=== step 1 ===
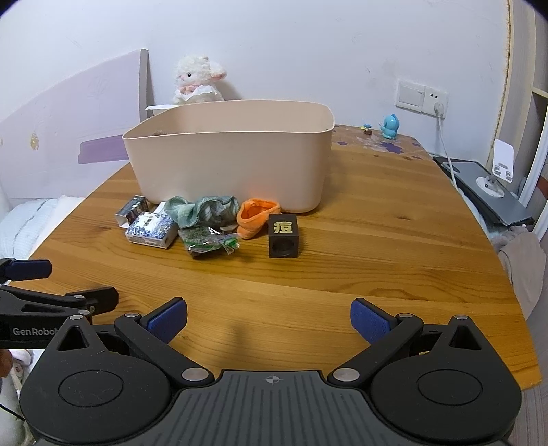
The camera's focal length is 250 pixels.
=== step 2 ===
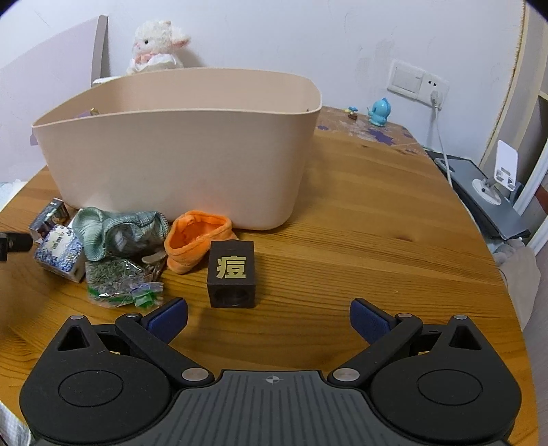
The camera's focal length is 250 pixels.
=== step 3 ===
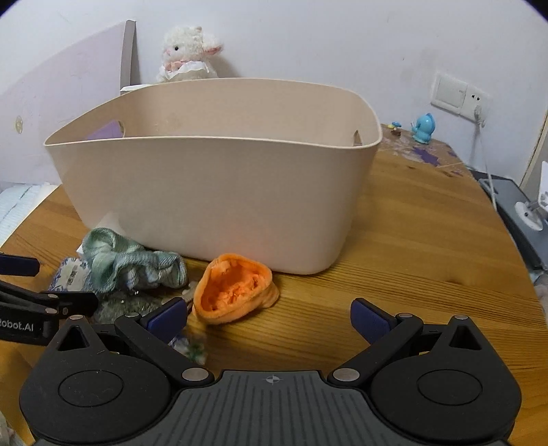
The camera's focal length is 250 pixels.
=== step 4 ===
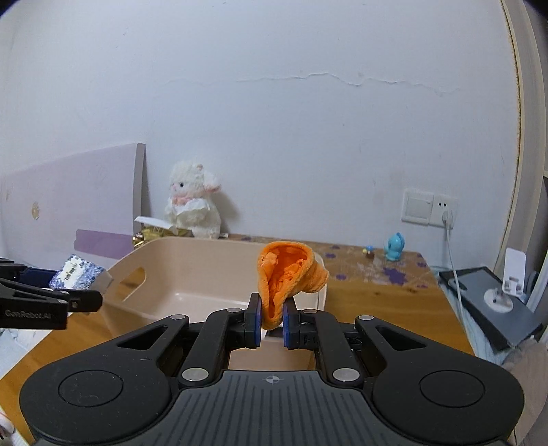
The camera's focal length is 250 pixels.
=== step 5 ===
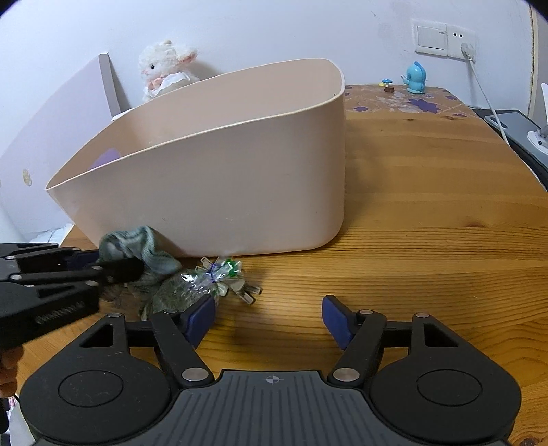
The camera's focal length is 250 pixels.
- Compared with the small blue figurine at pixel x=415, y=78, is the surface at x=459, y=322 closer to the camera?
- Yes.
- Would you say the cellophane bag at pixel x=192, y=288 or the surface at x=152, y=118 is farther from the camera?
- the surface at x=152, y=118
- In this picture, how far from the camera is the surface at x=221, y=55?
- Its depth is about 50.2 cm.
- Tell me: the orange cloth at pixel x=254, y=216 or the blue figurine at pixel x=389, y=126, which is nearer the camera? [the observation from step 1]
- The orange cloth is nearer.
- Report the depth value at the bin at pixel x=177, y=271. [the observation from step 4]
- The depth is 45.9 cm.
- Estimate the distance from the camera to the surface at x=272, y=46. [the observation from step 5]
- 47.3 cm.
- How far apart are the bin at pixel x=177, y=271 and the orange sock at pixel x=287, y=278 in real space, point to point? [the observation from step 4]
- Straight line: 37.8 cm.
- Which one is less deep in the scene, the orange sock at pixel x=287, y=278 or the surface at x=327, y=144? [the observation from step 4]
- The orange sock at pixel x=287, y=278, it seems.
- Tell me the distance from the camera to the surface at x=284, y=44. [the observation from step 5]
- The camera is 46.8 cm from the surface at x=284, y=44.
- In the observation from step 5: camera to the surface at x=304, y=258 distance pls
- 20.7 cm from the camera.
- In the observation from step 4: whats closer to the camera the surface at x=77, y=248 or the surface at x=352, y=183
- The surface at x=352, y=183, I think.
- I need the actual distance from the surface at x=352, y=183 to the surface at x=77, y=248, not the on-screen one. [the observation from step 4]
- approx 104.9 cm
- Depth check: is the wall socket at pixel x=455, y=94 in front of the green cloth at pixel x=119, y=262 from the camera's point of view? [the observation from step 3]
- No.
